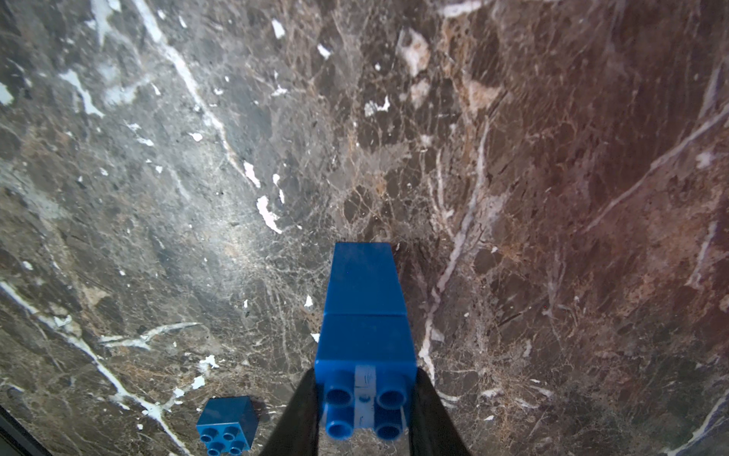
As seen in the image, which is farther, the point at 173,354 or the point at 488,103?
the point at 173,354

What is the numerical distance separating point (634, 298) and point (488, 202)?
0.13 m

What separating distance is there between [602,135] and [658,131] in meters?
0.03

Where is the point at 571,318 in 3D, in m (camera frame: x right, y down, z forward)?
(0.144, 0.053, 0.174)

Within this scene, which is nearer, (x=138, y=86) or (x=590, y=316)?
(x=138, y=86)

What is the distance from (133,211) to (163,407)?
15.7 centimetres

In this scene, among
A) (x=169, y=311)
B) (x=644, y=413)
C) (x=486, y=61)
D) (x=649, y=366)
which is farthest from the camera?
(x=644, y=413)

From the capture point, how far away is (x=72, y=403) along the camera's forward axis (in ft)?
0.65

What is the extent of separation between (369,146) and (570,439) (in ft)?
0.99

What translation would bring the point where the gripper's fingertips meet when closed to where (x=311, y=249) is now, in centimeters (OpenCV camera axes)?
(-3.0, -4.2, 5.4)

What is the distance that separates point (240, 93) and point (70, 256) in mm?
137

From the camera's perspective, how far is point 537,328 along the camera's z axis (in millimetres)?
176

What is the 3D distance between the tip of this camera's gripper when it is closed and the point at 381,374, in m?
0.02

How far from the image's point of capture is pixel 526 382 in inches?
7.80

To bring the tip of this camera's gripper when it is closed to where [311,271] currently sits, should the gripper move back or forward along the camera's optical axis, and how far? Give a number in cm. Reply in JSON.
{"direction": "forward", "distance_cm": 6.0}

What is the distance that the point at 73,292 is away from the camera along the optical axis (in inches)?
6.21

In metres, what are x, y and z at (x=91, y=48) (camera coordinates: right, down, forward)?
(-0.115, -0.074, 0.109)

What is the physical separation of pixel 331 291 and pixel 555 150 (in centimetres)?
12.9

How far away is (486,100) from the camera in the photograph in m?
0.12

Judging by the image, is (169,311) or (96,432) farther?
(96,432)

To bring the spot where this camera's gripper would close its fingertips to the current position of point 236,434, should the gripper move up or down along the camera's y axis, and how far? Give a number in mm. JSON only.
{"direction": "down", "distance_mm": 83}

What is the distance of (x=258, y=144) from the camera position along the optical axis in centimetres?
12.6

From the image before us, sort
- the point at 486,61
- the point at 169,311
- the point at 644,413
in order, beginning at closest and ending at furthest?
the point at 486,61, the point at 169,311, the point at 644,413

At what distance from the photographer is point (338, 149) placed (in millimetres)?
128

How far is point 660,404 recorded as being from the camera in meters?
0.21

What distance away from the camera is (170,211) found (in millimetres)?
139

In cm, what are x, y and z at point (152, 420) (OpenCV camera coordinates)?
(-17.1, 14.2, 20.8)
